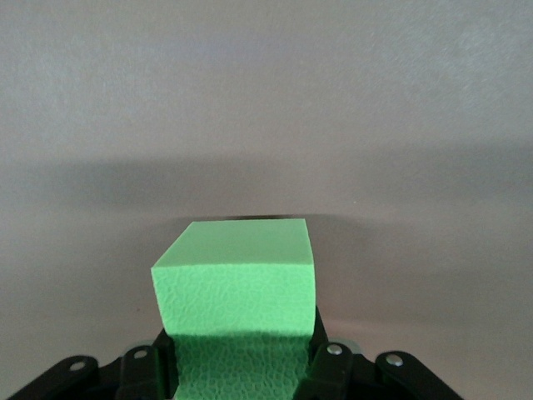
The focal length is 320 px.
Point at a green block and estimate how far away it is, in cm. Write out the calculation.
Position in the image: (234, 281)
Endpoints: (161, 313), (314, 307)
Apparent size = sqrt((314 - 161)**2 + (313 - 307)**2) = 153 px
Real size ~ 5.8 cm
Distance = focal length * real size / apparent size = 320 * 5.8 / 153 = 12.1 cm
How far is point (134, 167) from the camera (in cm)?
19.5
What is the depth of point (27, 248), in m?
0.215
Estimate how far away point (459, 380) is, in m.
0.213
